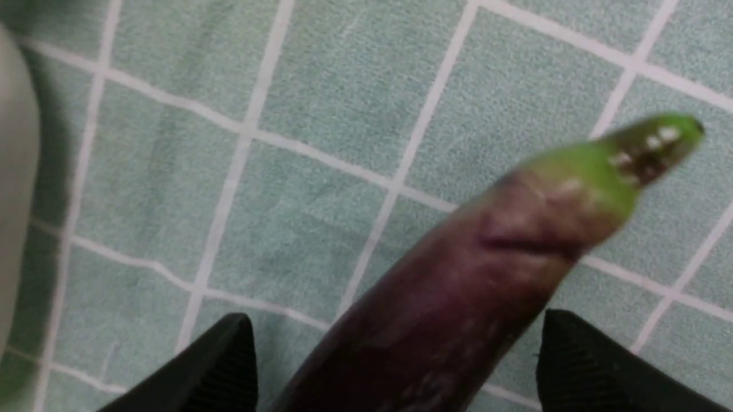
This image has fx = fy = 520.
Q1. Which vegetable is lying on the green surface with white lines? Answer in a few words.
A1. An eggplant

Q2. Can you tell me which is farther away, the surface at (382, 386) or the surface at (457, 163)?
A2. surface at (457, 163)

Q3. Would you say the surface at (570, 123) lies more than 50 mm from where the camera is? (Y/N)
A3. Y

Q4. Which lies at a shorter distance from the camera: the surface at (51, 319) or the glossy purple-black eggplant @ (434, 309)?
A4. glossy purple-black eggplant @ (434, 309)

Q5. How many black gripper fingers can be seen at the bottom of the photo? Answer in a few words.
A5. Two fingers

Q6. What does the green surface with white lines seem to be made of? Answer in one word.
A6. Fabric

